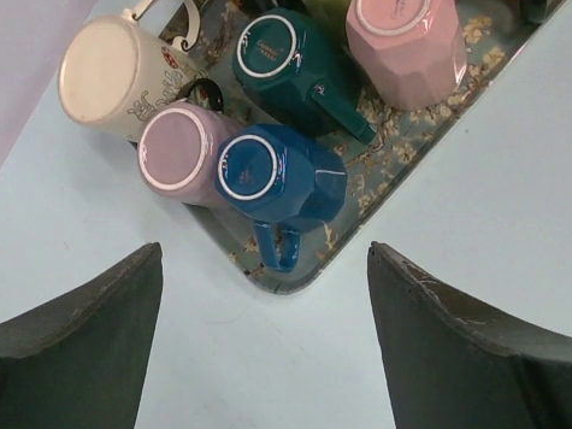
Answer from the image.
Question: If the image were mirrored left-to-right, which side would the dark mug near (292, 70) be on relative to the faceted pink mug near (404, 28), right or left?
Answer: Right.

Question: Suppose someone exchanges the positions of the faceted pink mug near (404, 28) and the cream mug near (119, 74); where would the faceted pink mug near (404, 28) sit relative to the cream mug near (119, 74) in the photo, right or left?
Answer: Left.

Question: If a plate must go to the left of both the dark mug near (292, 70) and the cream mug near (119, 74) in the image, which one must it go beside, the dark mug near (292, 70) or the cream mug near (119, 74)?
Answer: The cream mug.

